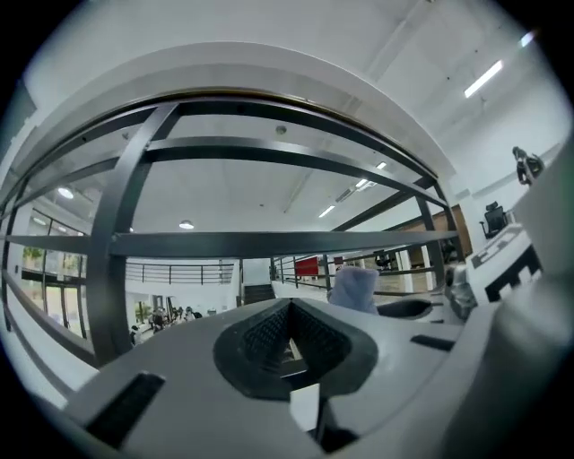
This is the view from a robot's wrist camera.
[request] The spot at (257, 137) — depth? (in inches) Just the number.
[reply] 123
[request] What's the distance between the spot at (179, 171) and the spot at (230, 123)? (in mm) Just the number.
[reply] 2505
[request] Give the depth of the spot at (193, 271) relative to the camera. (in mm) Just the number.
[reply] 5463
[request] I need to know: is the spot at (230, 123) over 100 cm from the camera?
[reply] yes
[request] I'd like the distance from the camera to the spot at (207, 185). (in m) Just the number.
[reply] 4.53
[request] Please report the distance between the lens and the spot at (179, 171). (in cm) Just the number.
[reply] 356
